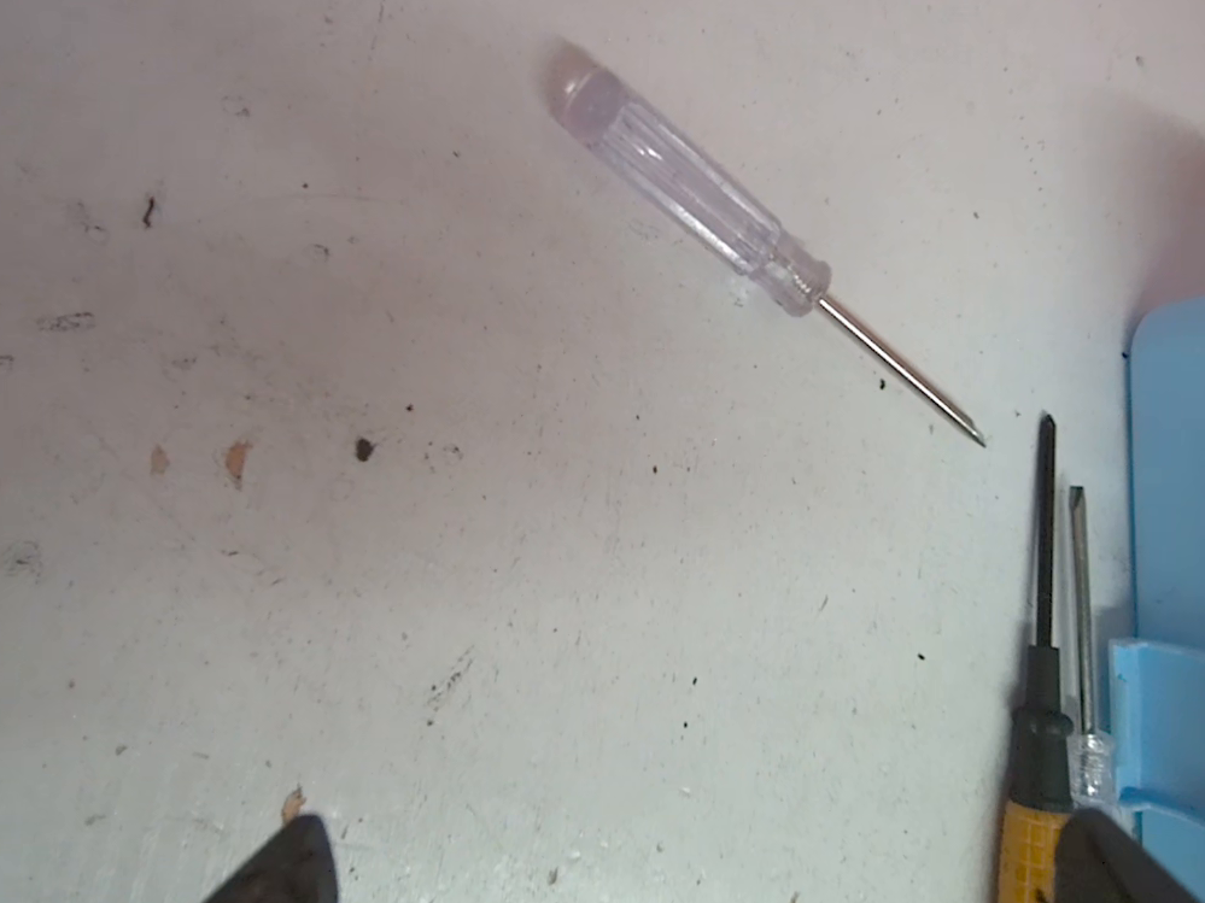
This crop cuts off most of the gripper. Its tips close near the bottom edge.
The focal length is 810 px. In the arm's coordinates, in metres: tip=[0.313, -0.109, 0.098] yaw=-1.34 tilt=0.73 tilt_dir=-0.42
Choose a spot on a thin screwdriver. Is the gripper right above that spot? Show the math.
Thin screwdriver: at (1081, 622)
Where the gripper would land: (480, 701)
Gap right in the image ≈ 0.186 m
Gap up in the image ≈ 0.003 m
Image right, in the arm's axes = (cos(yaw), sin(yaw)) = (cos(-1.34), sin(-1.34)) = (0.229, -0.973)
Image up, in the arm's axes = (-sin(yaw), cos(yaw)) = (0.973, 0.229)
Move = gap right · image right + gap up · image up = 0.186 · (0.229, -0.973) + 0.003 · (0.973, 0.229) = (0.046, -0.180) m
Goal = tip + move = (0.313, -0.109) + (0.046, -0.180) = (0.359, -0.289) m
Length of the move = √(0.046² + (-0.180)²) = 0.186 m
Lined up (within 0.02 m)? 0.186 ≥ 0.02, so no
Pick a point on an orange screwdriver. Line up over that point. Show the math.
Orange screwdriver: at (1030, 901)
Where the gripper would land: (480, 701)
Gap right in the image ≈ 0.147 m
Gap up in the image ≈ -0.063 m
Image right, in the arm's axes = (cos(yaw), sin(yaw)) = (cos(-1.34), sin(-1.34)) = (0.229, -0.973)
Image up, in the arm's axes = (-sin(yaw), cos(yaw)) = (0.973, 0.229)
Move = gap right · image right + gap up · image up = 0.147 · (0.229, -0.973) + (-0.063) · (0.973, 0.229) = (-0.028, -0.157) m
Goal = tip + move = (0.313, -0.109) + (-0.028, -0.157) = (0.285, -0.266) m
Length of the move = √((-0.028)² + (-0.157)²) = 0.159 m
Lined up before the move (within 0.02 m)? 0.159 ≥ 0.02, so no
